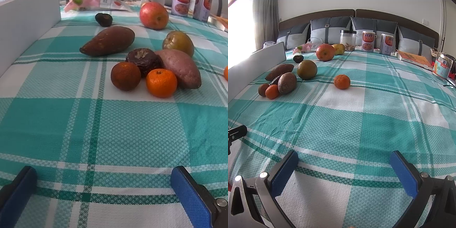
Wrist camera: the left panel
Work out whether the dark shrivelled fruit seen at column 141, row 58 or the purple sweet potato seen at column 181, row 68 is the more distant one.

the dark shrivelled fruit

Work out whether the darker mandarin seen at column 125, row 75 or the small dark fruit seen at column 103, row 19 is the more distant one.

the small dark fruit

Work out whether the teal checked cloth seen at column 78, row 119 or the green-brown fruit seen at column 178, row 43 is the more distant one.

the green-brown fruit

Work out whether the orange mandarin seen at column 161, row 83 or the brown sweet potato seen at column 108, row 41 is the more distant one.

the brown sweet potato

